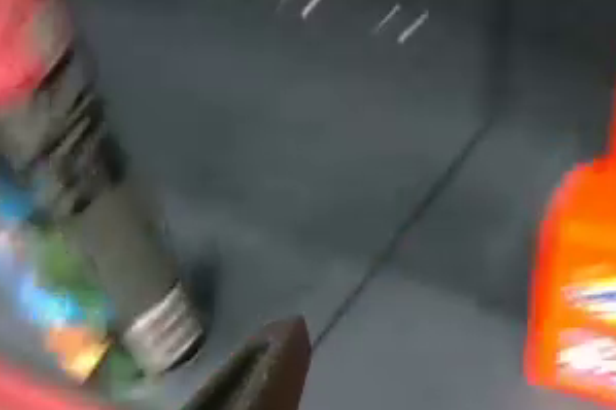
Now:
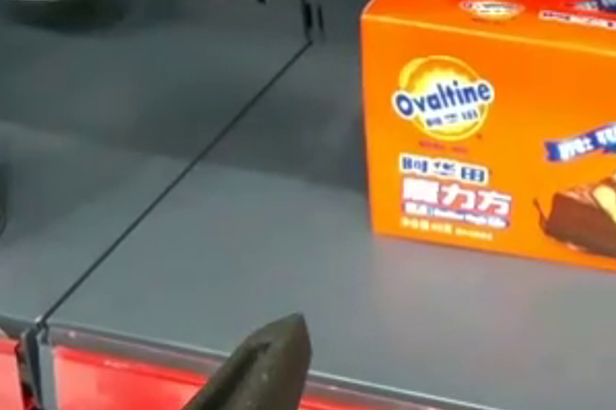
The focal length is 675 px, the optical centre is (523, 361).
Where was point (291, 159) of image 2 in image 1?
[461, 275]
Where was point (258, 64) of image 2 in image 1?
[442, 149]
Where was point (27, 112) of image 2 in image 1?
[238, 198]
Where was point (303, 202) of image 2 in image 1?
[467, 331]
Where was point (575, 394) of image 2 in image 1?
out of view
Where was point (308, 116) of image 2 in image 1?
[482, 220]
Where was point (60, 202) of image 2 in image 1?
[257, 310]
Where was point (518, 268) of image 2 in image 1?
out of view
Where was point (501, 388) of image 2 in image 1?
out of view
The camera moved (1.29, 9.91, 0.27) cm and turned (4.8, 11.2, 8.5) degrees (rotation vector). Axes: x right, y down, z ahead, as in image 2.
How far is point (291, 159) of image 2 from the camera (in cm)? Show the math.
Match in image 1: (461, 275)
Lens distortion: small
With the camera's turn undone = (461, 275) rotated by (-4.8, -11.2, -8.5) degrees = (317, 350)
Parallax in y = 350 - 159 = 191 px
Pixels from centre = 350 - 361 = -11 px
Depth = (focal length * move down - pixels from centre * move ahead) / parallax = (675 * 9.91 - (-11) * 0.27) / 191 = (6689.25 - (-2.97)) / 191 = 6692.22 / 191 = 35.0 cm
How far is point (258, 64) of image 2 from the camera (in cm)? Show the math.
Match in image 1: (442, 149)
Lens distortion: small
With the camera's turn undone = (442, 149) rotated by (-4.8, -11.2, -8.5) degrees = (279, 226)
Parallax in y = 226 - 64 = 162 px
Pixels from centre = 226 - 361 = -135 px
Depth = (focal length * move down - pixels from centre * move ahead) / parallax = (675 * 9.91 - (-135) * 0.27) / 162 = (6689.25 - (-36.45)) / 162 = 6725.7 / 162 = 41.5 cm
